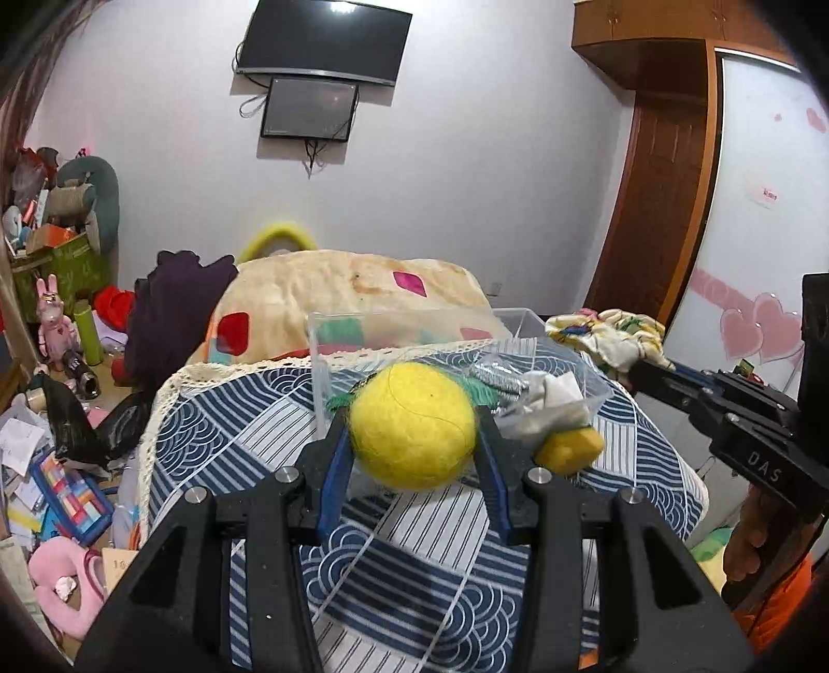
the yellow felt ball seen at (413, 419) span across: 1.7 in
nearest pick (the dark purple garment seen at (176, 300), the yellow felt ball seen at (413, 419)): the yellow felt ball
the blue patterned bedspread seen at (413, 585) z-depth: 6.5 in
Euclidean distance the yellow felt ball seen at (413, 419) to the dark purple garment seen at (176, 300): 27.0 in
